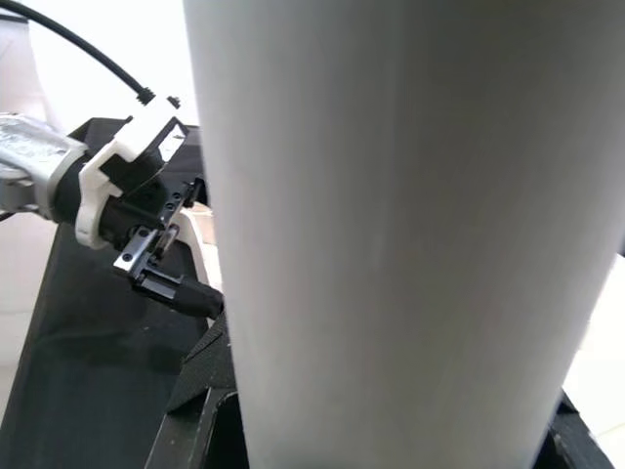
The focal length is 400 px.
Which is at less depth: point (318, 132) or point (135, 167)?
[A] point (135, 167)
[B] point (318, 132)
B
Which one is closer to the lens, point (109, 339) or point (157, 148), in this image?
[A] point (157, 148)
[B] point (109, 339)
A
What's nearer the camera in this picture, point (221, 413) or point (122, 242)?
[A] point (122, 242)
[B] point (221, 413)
B
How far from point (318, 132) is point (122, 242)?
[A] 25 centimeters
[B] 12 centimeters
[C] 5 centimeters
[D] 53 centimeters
A
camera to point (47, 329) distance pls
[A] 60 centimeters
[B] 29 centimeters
B
